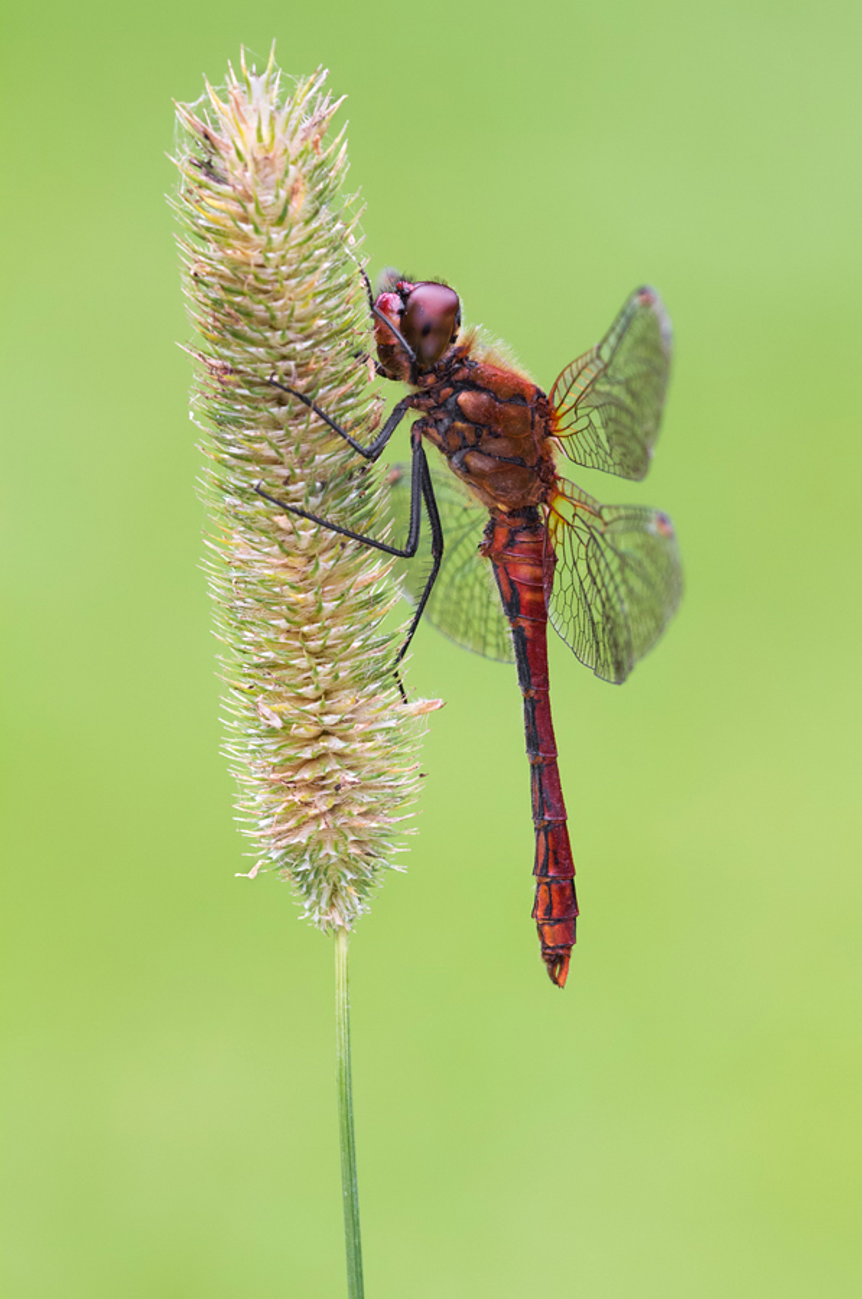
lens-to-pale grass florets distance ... 66 mm
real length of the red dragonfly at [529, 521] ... 37 mm
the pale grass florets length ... 35 mm
